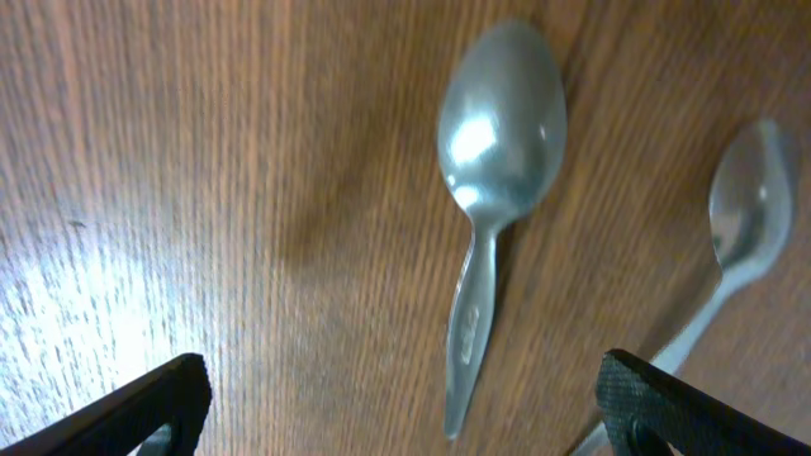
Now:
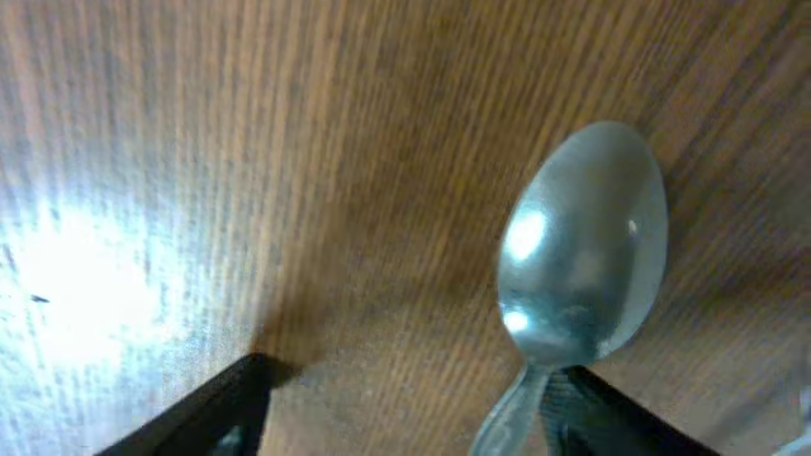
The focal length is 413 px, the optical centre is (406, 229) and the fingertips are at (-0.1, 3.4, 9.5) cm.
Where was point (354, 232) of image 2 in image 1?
[322, 137]
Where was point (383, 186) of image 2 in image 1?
[341, 95]
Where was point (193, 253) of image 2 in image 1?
[197, 170]
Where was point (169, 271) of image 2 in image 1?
[179, 189]
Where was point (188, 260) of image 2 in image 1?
[193, 176]
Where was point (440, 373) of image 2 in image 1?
[414, 271]
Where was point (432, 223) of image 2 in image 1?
[384, 124]
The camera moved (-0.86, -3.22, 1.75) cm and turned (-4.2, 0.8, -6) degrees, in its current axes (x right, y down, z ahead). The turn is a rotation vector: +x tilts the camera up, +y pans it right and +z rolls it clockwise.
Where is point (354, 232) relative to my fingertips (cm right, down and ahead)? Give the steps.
Same point in image 1: (322, 137)
Lens distortion: small
Corrected for the turn = (322, 137) rotated by (4.2, -0.8, 6) degrees = (326, 96)
Parallax in y = 96 - 232 = -136 px
Pixels from centre = 96 - 229 = -133 px
Depth = (focal length · move down - pixels from centre · move ahead) / parallax = (413 · (-3.22) - (-133) · 1.75) / (-136) = (-1329.86 - (-232.75)) / (-136) = -1097.11 / (-136) = 8.1 cm
Right of the camera = (x - centre x) · depth / focal length = (354 - 406) · 8.1 / 413 = -1.0 cm
Down from the camera = (y - centre y) · depth / focal length = (232 - 229) · 8.1 / 413 = 0.1 cm
From the fingertips = (right, down, depth) - fingertips = (-1.0, 0.1, 8.1) - (-0.1, 3.4, 9.5) = (-0.9, -3.3, -1.4) cm
Is that point where the fingertips would close? no
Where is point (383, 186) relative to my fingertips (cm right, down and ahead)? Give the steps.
Same point in image 1: (341, 95)
Lens distortion: small
Corrected for the turn = (341, 95) rotated by (4.2, -0.8, 6) degrees = (350, 54)
Parallax in y = 54 - 186 = -132 px
Pixels from centre = 54 - 229 = -175 px
Depth = (focal length · move down - pixels from centre · move ahead) / parallax = (413 · (-3.22) - (-175) · 1.75) / (-132) = (-1329.86 - (-306.25)) / (-132) = -1023.61 / (-132) = 7.8 cm
Right of the camera = (x - centre x) · depth / focal length = (383 - 406) · 7.8 / 413 = -0.4 cm
Down from the camera = (y - centre y) · depth / focal length = (186 - 229) · 7.8 / 413 = -0.8 cm
From the fingertips = (right, down, depth) - fingertips = (-0.4, -0.8, 7.8) - (-0.1, 3.4, 9.5) = (-0.3, -4.2, -1.7) cm
Is that point where the fingertips would close? no
